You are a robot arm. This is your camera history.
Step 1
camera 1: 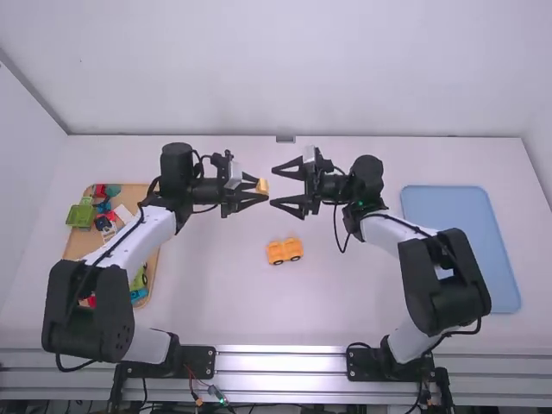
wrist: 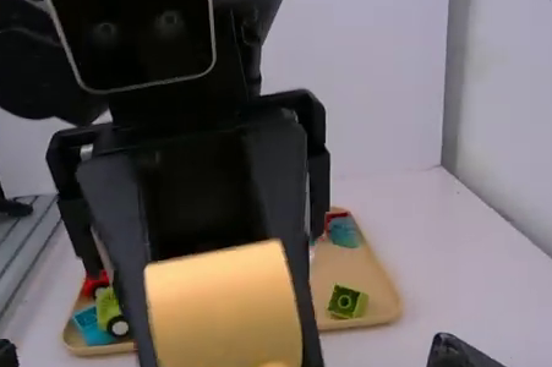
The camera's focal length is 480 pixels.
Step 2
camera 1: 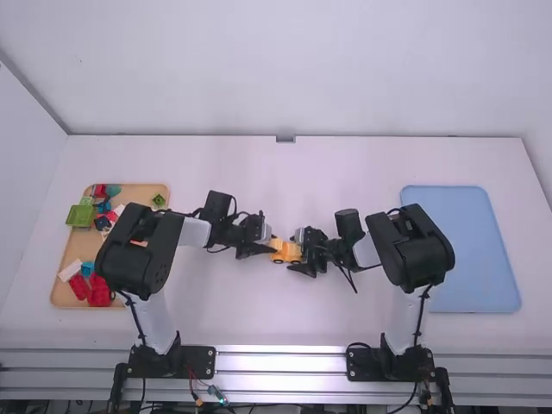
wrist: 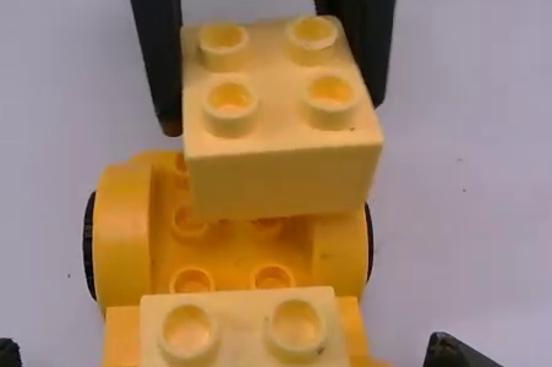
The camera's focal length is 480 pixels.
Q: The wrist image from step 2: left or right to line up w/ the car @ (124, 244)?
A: For the car @ (124, 244), it's left.
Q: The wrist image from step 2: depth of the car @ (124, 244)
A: It's about 0.096m away.
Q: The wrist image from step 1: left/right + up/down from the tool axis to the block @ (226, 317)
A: Jog 0.001m to the right and 0.002m up.
